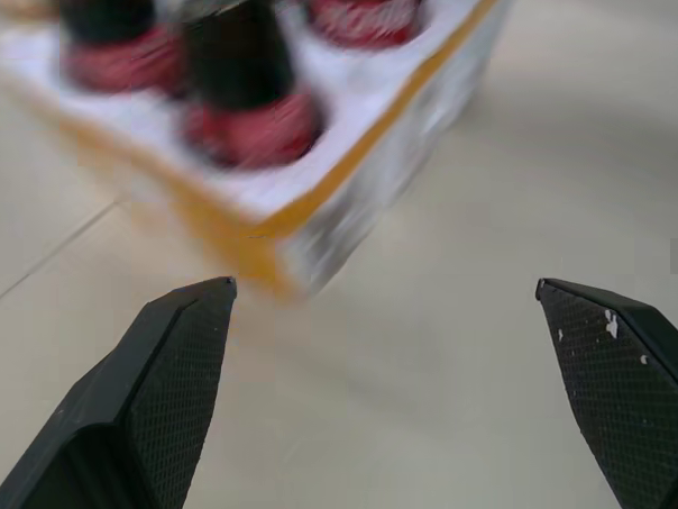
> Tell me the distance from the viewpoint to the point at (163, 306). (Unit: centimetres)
7.8
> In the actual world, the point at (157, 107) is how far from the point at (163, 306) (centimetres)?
12.0
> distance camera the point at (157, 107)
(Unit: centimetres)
17.1
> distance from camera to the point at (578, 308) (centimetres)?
8.6
